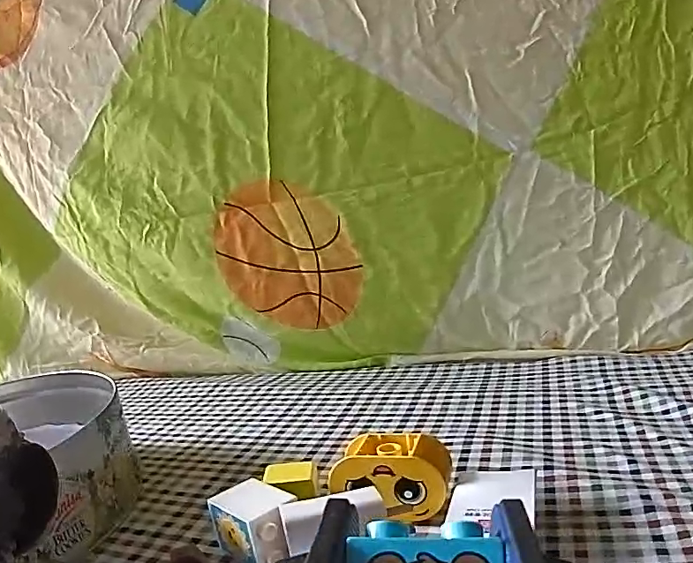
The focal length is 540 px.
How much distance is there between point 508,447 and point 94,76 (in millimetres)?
592

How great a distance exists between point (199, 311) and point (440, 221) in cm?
27.9

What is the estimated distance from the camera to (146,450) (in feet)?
1.347

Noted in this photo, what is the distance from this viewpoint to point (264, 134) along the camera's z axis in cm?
53.5

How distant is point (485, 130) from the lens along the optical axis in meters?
0.494

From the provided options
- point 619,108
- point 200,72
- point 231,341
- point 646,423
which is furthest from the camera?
point 231,341

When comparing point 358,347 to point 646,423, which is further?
point 358,347

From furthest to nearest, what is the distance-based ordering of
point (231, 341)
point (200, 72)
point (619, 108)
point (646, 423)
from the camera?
point (231, 341), point (200, 72), point (619, 108), point (646, 423)

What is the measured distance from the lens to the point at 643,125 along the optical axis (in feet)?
1.506

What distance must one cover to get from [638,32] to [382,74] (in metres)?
0.260

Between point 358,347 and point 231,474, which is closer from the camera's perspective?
point 231,474

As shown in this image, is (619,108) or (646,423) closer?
(646,423)

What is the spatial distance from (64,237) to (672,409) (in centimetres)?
67.6

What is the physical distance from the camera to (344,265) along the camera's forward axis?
539 millimetres

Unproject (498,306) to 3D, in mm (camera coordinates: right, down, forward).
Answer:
(149, 23, 519)

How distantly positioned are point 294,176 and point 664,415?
40.0cm

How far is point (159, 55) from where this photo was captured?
21.56 inches

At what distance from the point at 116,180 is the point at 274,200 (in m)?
0.197

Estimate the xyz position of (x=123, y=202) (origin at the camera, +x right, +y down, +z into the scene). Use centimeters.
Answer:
(-25.4, -9.6, 57.9)

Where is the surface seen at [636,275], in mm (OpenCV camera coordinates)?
(281, -14, 478)

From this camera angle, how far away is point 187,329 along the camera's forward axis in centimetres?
60.9

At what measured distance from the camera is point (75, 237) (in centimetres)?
60.9

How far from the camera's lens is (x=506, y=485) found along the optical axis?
241 millimetres
